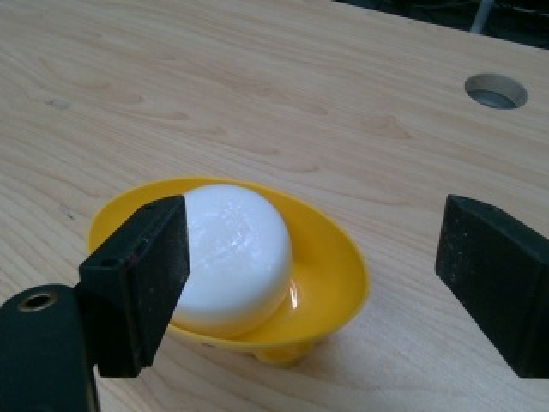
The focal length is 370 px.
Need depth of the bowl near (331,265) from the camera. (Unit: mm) 169 mm
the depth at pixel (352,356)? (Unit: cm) 19 cm
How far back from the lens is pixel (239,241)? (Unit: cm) 16 cm
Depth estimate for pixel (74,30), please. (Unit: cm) 40 cm
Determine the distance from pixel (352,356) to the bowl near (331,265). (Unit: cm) 5 cm
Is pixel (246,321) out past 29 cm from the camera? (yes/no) no
